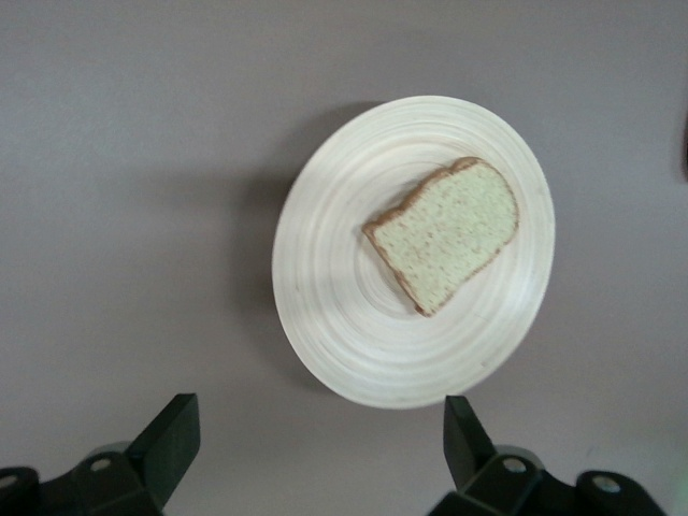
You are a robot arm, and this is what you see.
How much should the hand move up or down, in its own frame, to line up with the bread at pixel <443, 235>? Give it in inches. Up 2.6 in
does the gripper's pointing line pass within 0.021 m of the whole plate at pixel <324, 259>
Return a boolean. False
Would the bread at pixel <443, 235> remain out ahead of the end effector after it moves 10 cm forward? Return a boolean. True
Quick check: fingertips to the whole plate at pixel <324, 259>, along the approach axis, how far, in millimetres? Approx. 225 mm
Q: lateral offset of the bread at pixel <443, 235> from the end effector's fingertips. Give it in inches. Right 4.1 in
